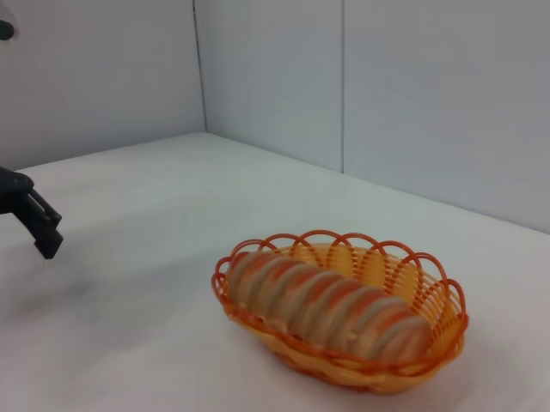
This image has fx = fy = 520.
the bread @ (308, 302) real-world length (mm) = 147
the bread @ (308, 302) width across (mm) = 51
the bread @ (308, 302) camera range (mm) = 330
